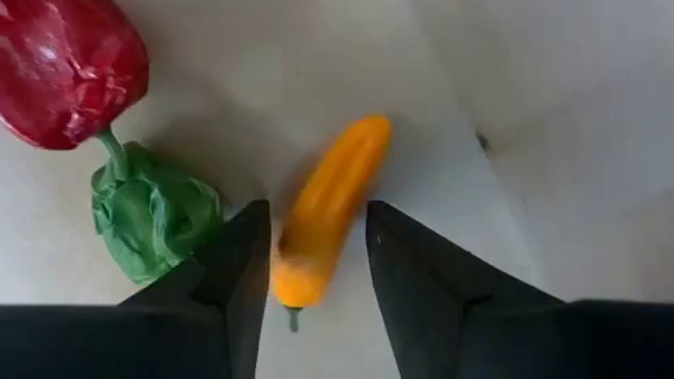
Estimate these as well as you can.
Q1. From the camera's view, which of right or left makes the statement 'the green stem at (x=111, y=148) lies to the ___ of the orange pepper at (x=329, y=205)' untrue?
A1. Right.

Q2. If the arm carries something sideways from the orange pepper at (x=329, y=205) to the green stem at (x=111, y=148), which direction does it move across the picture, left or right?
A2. Left.

